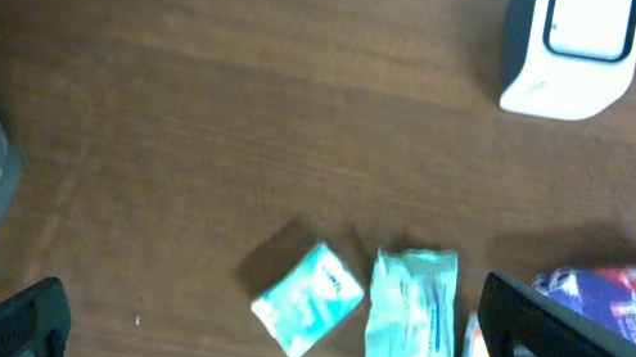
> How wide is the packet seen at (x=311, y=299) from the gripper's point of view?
~5.2 cm
